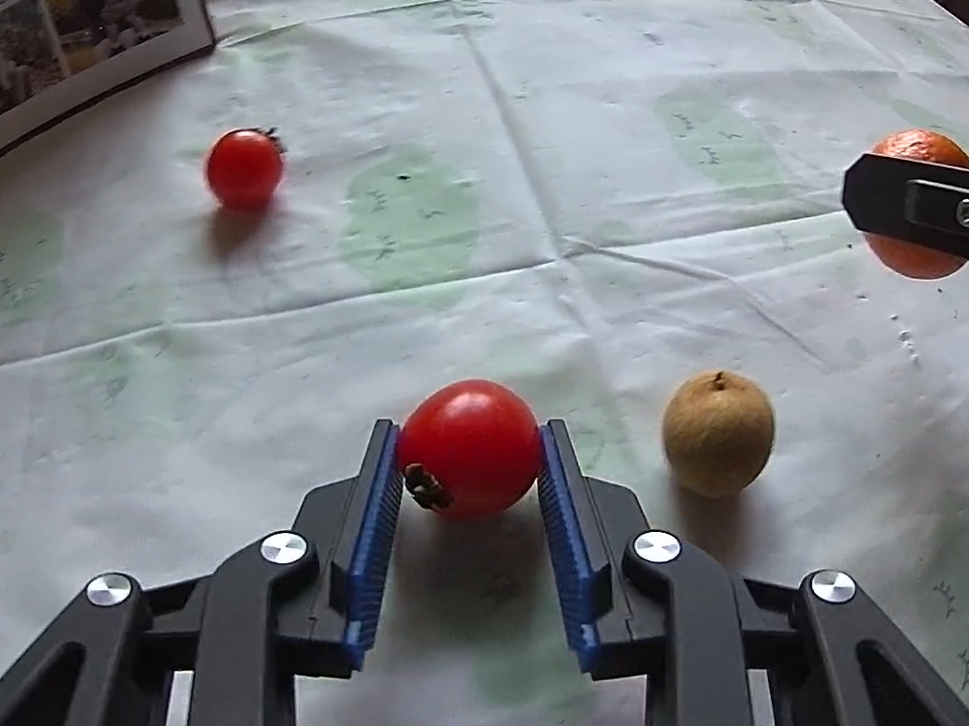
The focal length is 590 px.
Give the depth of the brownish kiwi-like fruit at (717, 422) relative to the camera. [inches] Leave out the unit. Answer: 4.4
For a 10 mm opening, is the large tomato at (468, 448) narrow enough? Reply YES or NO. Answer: NO
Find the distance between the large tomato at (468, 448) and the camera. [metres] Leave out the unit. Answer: 0.105
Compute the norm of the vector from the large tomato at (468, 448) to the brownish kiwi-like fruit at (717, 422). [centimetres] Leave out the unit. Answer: 5.2
